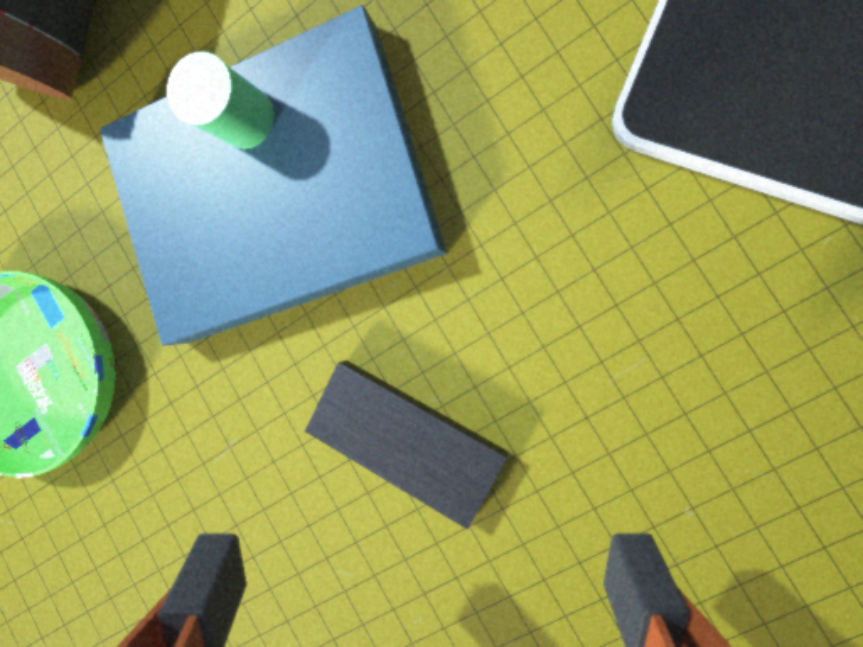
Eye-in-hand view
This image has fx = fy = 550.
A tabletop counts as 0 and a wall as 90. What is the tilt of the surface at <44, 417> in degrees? 0
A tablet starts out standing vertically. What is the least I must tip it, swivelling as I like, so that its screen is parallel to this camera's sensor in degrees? 77
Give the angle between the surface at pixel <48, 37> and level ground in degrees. 88
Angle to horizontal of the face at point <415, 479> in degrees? 0
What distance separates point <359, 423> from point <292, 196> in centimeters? 8
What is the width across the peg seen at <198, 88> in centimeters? 2
